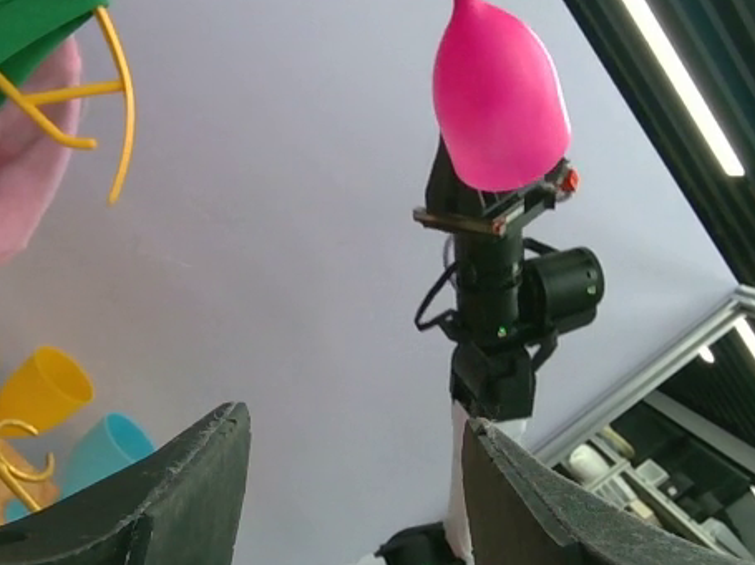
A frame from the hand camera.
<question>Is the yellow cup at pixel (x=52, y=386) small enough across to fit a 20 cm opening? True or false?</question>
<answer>true</answer>
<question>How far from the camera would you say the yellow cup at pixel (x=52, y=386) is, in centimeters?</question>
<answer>72.0 cm</answer>
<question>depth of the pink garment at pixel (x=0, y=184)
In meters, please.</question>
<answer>0.407 m</answer>
